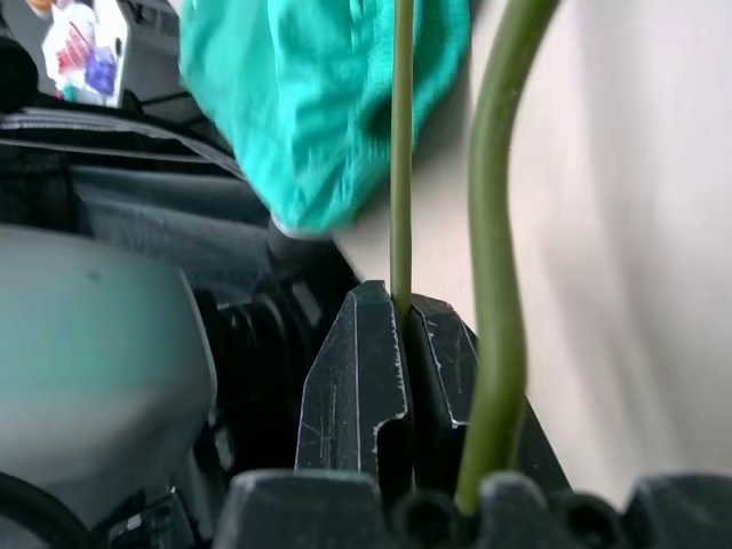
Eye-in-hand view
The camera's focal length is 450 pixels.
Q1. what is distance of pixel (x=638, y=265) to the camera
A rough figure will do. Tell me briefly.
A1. The camera is separated from pixel (x=638, y=265) by 0.12 m.

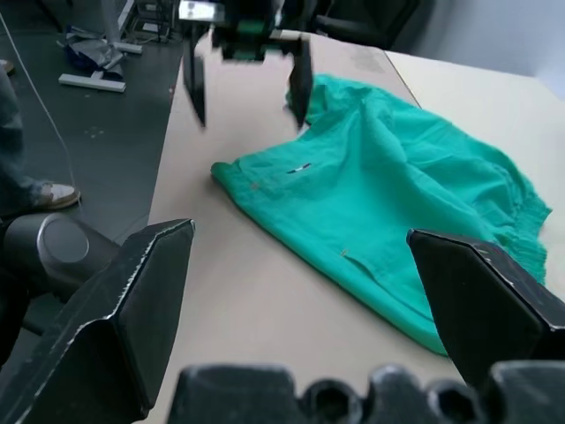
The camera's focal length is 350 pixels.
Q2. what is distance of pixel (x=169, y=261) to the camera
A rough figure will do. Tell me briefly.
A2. The camera is separated from pixel (x=169, y=261) by 0.08 m.

